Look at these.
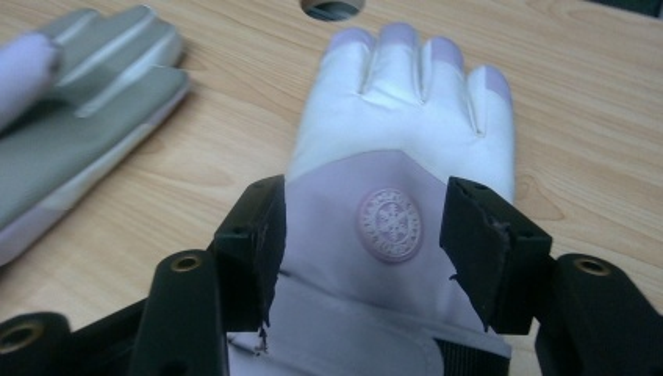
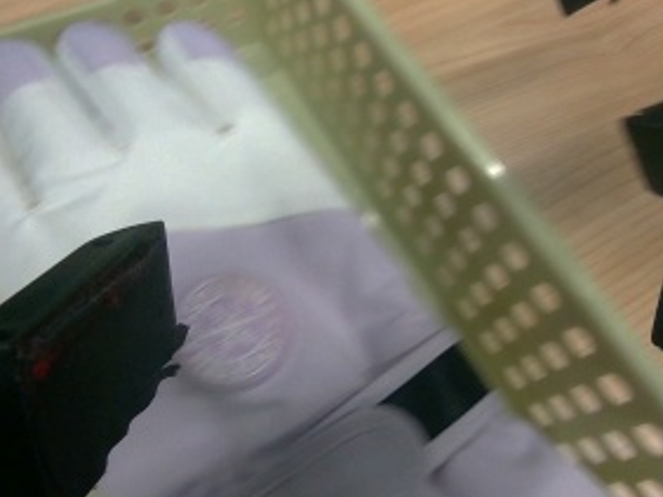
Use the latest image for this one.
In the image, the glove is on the left.
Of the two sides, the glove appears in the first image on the left.
